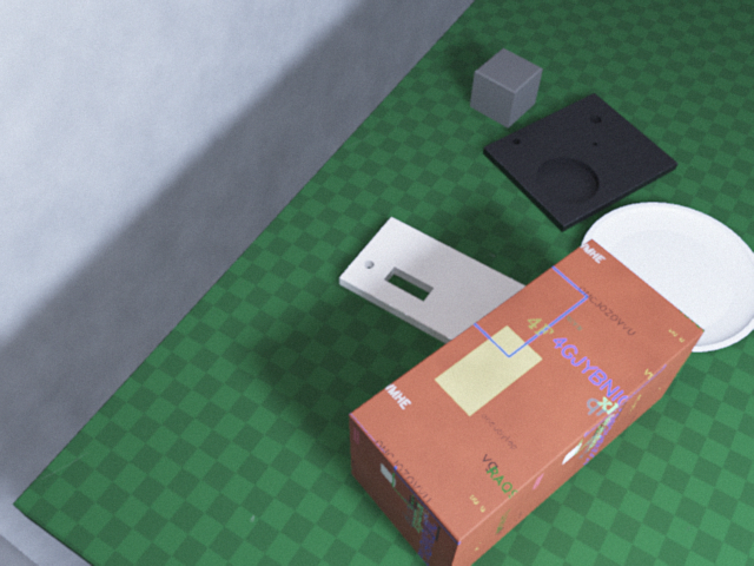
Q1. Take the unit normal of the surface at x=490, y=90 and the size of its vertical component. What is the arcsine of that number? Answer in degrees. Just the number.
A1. 0

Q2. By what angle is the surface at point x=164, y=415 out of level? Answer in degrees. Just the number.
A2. 0

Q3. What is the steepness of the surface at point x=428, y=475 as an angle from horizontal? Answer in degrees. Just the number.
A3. 0

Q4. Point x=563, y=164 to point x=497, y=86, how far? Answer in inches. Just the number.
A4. 3.4

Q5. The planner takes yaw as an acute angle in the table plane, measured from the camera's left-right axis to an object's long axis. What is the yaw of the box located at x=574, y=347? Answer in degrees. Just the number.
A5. 39

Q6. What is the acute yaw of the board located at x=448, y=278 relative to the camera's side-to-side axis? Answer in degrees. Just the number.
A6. 34

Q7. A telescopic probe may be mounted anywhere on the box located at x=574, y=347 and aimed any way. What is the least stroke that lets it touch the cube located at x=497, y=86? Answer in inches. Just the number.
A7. 7.6

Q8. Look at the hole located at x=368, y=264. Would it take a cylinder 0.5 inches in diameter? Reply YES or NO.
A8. NO

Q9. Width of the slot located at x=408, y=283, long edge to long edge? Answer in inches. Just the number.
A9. 0.6

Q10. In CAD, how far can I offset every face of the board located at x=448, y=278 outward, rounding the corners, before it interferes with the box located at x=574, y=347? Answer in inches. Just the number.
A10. 0.3

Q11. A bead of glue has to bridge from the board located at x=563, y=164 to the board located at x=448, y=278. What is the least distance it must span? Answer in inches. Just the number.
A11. 2.7

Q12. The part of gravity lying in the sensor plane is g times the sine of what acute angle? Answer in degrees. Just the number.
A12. 35

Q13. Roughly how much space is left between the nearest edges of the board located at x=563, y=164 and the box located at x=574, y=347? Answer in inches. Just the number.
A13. 3.0

